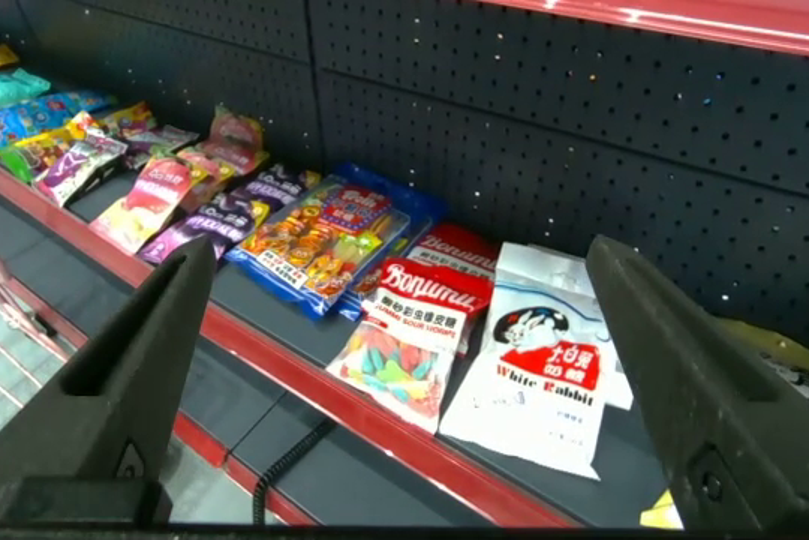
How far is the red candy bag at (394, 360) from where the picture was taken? ~50.6 centimetres.
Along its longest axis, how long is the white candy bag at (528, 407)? ~21.4 centimetres.
